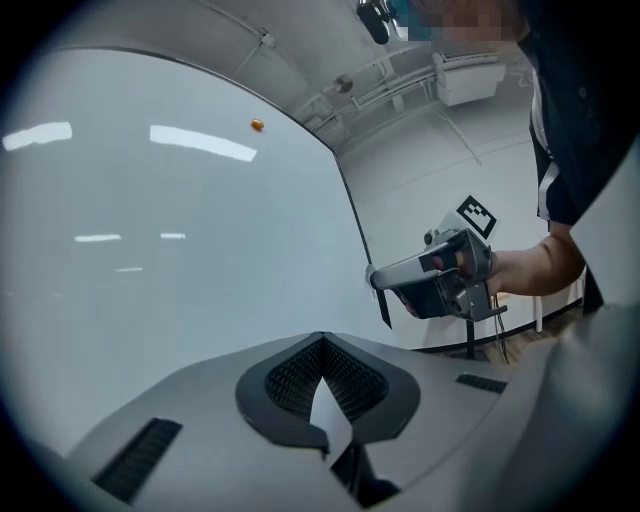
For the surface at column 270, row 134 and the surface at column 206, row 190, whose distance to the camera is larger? surface at column 270, row 134
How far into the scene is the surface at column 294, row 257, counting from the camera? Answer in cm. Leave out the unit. 23.3
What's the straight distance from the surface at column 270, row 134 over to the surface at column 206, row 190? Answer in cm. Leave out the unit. 22.8
